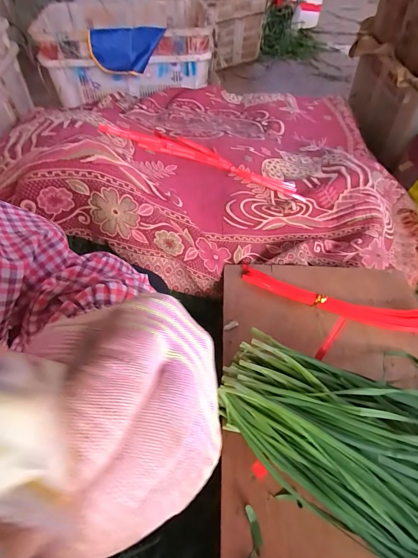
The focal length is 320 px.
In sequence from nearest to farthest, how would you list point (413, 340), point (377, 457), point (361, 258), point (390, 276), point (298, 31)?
point (377, 457), point (413, 340), point (390, 276), point (361, 258), point (298, 31)

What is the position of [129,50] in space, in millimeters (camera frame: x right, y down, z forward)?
(-276, -795, 1113)

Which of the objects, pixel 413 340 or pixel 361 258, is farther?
pixel 361 258

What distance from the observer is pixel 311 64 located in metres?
1.984

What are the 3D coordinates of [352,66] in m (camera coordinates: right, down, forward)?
(0.860, -1.275, 1.937)

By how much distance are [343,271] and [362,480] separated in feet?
1.295

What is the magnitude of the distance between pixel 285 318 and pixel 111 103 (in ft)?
3.743

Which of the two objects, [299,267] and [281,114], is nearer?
[299,267]

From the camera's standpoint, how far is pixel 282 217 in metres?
0.751

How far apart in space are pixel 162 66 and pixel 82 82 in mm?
313

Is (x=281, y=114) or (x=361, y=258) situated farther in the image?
(x=281, y=114)

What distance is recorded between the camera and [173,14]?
4.473 feet

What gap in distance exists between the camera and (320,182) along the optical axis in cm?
80.3

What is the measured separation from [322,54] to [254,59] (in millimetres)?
489

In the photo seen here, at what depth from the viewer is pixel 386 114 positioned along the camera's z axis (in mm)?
1343

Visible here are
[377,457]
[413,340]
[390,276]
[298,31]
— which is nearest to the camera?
[377,457]

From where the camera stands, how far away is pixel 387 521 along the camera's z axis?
364 millimetres

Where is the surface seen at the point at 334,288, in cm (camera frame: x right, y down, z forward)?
(24.2, 1.8, 61.7)

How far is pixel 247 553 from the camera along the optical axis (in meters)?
0.386

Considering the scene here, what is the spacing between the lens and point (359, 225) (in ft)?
2.476

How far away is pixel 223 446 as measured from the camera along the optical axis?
1.481 ft

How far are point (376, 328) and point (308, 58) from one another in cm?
208.7

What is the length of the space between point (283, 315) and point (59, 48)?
1.204 meters
